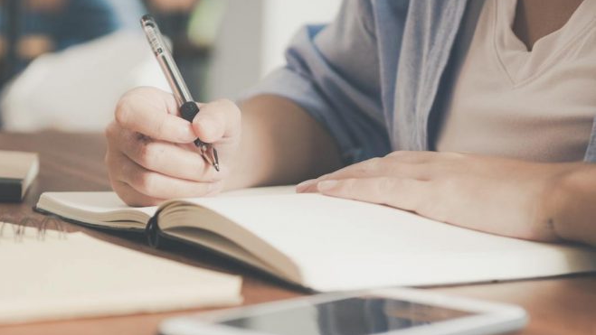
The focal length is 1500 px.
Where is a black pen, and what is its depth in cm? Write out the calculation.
Pixel: (176, 85)
Edge pixels: (144, 14), (216, 170)
Size in the image = sqrt((216 - 144)**2 + (170 - 14)**2) = 172 px
True size ~ 9.5 cm
Depth = focal length * true size / size in the image = 1500 * 9.5 / 172 = 82.8 cm
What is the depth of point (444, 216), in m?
0.747
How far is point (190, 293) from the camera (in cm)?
61.6
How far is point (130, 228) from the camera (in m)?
0.746
